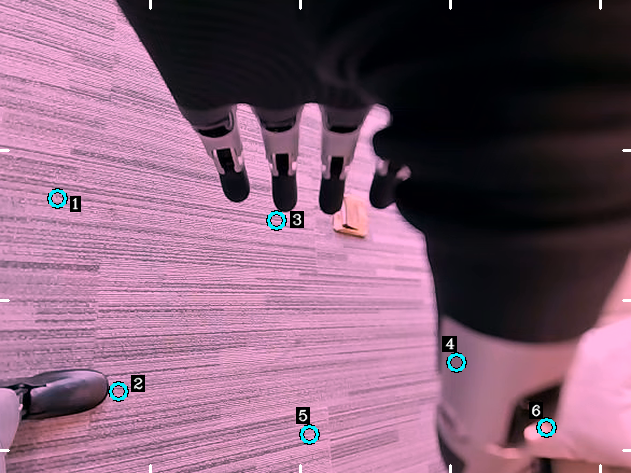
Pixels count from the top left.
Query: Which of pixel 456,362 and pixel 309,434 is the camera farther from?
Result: pixel 309,434
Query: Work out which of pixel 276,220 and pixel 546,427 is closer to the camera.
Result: pixel 546,427
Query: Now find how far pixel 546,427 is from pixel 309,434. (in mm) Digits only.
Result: 767
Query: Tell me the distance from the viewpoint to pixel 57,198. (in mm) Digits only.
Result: 589
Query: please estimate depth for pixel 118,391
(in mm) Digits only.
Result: 563
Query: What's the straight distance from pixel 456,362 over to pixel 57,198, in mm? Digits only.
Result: 699
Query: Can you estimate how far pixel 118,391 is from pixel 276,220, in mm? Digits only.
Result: 441
